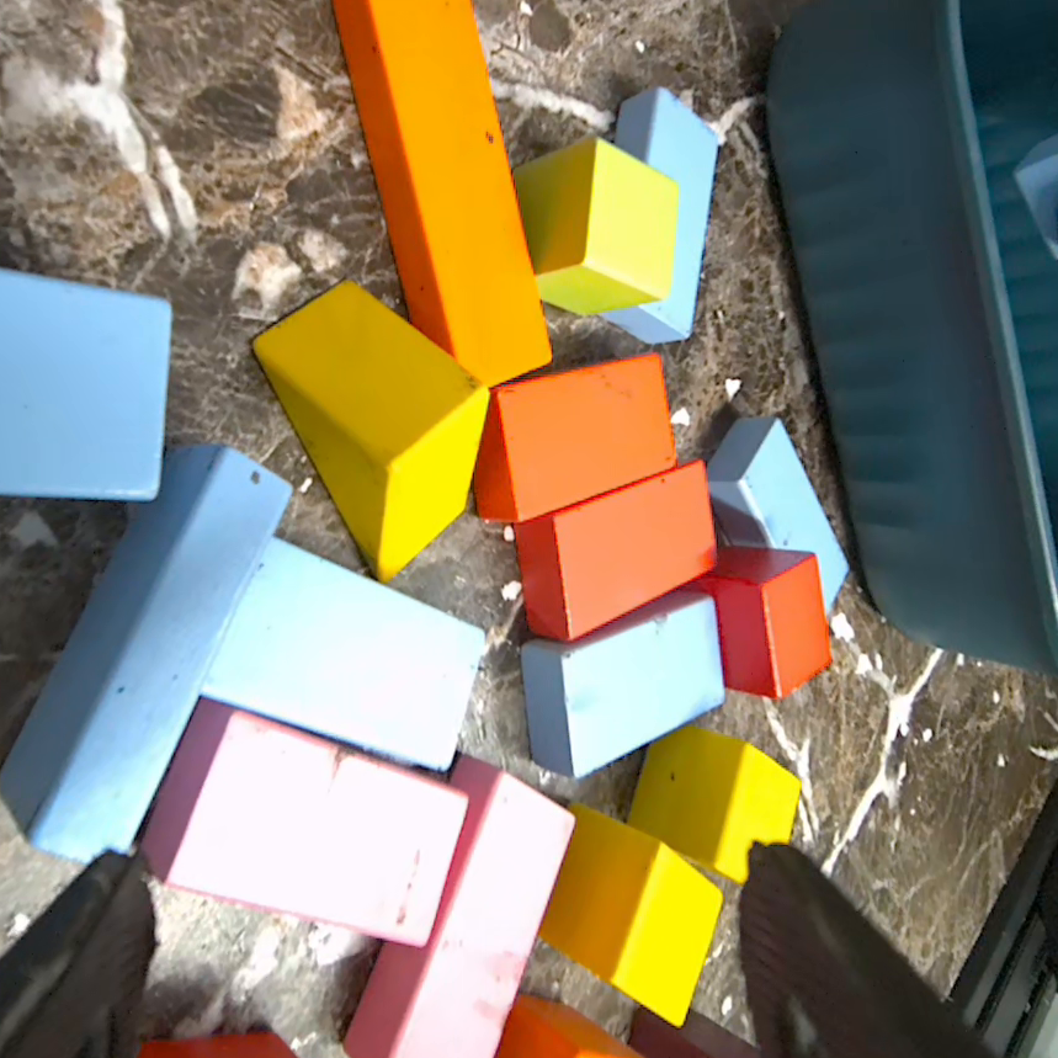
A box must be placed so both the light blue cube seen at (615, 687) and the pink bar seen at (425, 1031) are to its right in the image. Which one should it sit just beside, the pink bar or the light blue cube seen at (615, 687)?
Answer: the pink bar
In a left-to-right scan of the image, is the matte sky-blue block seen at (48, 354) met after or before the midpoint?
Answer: before
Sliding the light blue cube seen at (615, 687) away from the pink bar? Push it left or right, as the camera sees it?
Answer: right
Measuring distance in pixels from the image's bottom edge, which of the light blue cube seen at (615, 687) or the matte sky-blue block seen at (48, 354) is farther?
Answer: the matte sky-blue block
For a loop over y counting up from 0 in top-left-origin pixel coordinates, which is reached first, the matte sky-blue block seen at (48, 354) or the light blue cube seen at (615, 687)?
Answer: the matte sky-blue block
